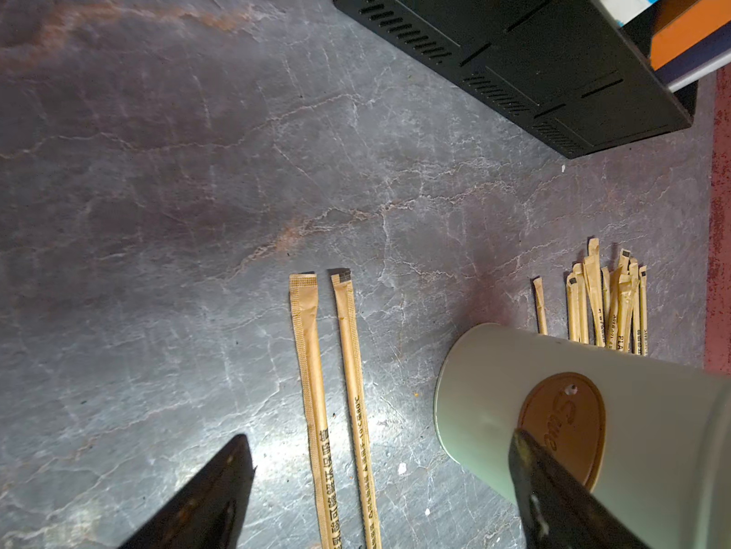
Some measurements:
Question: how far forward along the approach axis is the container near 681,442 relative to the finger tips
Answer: 1.6 cm

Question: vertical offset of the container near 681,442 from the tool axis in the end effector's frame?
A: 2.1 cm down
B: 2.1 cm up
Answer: A

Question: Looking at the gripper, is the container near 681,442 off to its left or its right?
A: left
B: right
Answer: B

